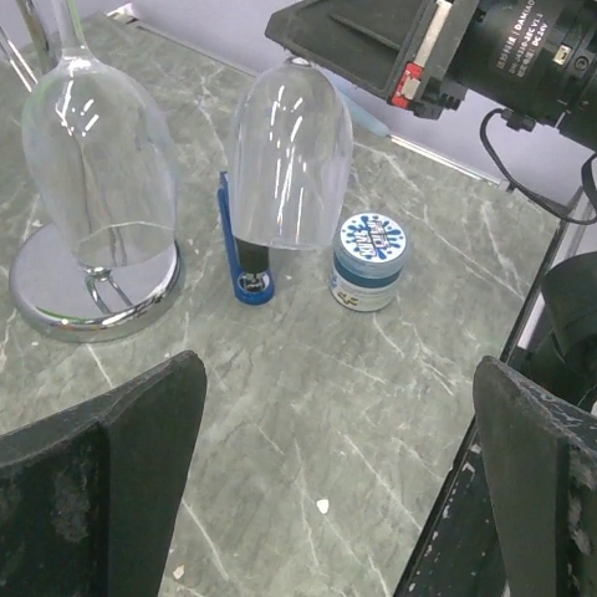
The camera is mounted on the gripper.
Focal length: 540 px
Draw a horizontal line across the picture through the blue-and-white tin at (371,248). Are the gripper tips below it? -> yes
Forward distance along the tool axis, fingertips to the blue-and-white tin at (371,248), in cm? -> 24.8 centimeters
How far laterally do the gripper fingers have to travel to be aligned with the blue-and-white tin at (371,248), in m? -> 0.013 meters right
